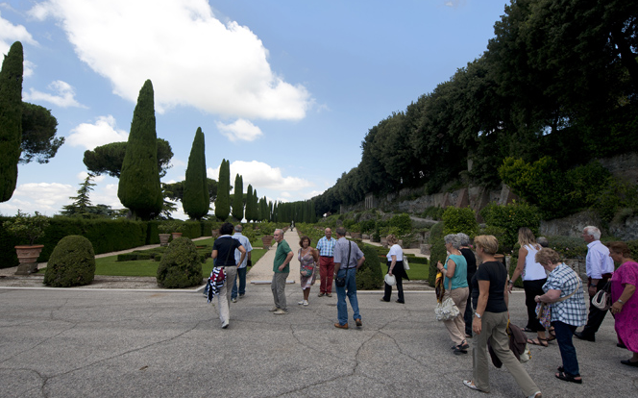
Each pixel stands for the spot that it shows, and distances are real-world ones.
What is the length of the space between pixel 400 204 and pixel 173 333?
164 feet

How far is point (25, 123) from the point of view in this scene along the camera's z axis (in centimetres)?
2608

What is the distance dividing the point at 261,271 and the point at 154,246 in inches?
517

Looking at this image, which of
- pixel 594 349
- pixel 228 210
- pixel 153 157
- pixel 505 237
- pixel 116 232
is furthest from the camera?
pixel 228 210

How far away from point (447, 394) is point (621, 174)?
901 inches

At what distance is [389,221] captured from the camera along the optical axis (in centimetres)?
2731

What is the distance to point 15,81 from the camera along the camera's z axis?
13976 millimetres

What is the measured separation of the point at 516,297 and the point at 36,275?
14.7 m

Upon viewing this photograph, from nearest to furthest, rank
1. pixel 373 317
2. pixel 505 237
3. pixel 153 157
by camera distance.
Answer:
1. pixel 373 317
2. pixel 505 237
3. pixel 153 157

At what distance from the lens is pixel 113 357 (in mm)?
4027

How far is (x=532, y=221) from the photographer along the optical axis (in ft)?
52.7

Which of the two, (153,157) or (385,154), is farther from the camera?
(385,154)

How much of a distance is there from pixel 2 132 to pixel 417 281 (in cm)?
1722

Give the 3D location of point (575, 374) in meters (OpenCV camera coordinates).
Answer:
(2.67, 1.83, 3.57)

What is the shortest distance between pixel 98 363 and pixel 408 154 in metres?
43.8

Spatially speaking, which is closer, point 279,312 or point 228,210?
point 279,312

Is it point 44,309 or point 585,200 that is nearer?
point 44,309

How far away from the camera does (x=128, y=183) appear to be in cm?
2298

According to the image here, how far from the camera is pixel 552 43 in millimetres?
17930

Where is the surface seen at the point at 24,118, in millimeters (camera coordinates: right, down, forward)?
(-23454, -6399, 25852)

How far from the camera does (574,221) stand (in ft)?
66.1

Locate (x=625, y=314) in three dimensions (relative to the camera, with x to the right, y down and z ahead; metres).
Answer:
(3.72, 1.40, 4.15)

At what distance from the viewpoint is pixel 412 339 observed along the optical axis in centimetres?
500
